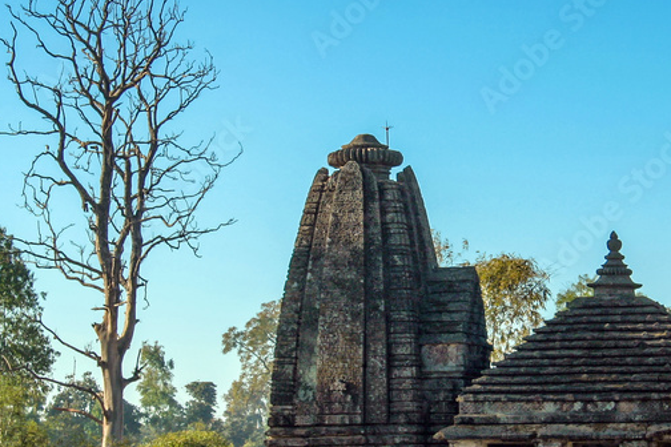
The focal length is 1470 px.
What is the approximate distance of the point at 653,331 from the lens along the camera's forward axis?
20.6m

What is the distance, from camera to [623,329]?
20680 millimetres

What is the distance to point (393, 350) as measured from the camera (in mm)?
22700

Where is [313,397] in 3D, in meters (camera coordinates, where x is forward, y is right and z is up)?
(22.67, -0.34, -2.68)

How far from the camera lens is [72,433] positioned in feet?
246

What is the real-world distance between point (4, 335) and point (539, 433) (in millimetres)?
24357

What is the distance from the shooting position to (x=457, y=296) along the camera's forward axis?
23.3 meters

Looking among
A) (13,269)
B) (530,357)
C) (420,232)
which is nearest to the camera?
(530,357)

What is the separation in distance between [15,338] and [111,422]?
4384 mm

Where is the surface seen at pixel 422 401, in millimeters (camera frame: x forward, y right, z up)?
(22492, 1337, -2733)

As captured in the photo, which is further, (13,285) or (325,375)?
(13,285)

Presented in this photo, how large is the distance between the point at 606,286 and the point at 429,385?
325cm

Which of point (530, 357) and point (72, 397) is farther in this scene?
point (72, 397)

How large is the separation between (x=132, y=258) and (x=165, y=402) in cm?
3743

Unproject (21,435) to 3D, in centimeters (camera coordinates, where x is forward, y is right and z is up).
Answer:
(2928, -610, -416)

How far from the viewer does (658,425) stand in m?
19.5

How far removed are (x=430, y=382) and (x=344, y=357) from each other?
4.58 ft

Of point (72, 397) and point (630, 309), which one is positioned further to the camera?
point (72, 397)

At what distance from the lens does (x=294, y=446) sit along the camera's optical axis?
73.9 feet

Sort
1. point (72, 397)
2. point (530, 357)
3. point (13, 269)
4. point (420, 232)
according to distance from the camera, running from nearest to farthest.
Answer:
1. point (530, 357)
2. point (420, 232)
3. point (13, 269)
4. point (72, 397)

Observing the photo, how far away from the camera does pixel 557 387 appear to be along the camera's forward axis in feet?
65.9

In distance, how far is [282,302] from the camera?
23.8 meters

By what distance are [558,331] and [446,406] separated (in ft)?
8.34
